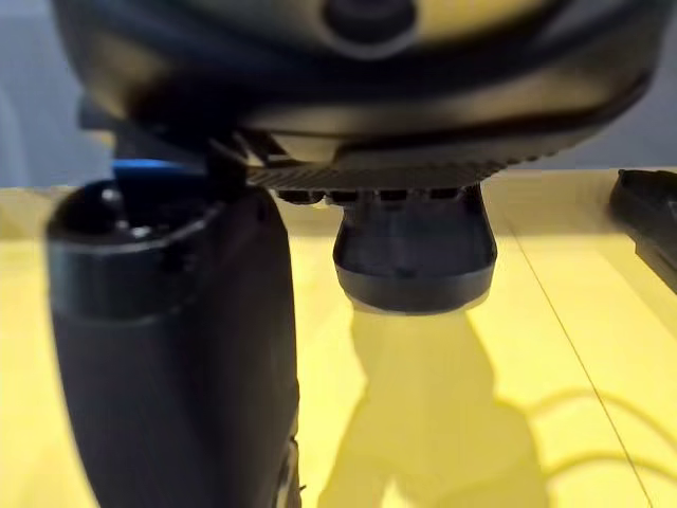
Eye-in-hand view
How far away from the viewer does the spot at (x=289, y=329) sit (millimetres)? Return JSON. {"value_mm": 75}
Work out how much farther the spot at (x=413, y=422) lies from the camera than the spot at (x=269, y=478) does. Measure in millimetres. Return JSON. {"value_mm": 132}
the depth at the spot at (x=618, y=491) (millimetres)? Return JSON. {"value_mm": 161}
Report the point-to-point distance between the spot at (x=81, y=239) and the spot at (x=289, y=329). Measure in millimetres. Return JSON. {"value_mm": 43}
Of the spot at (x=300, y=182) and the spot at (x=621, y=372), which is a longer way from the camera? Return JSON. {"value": "spot at (x=621, y=372)"}
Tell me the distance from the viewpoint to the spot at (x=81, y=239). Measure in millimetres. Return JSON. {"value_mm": 42}
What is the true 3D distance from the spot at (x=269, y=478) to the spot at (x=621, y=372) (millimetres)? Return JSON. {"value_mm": 253}
